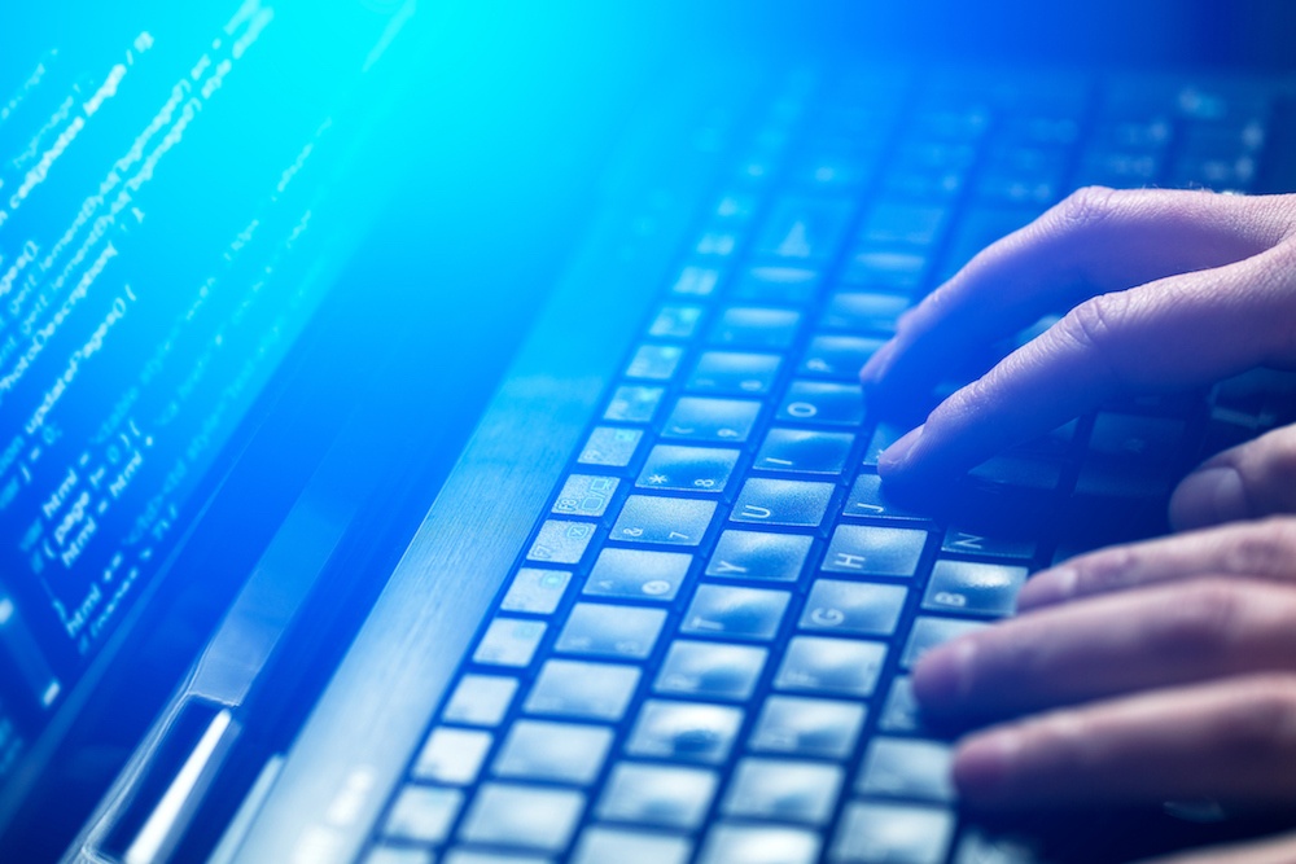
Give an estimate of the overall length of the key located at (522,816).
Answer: 0.015 m
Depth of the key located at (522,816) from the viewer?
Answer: 0.250 m
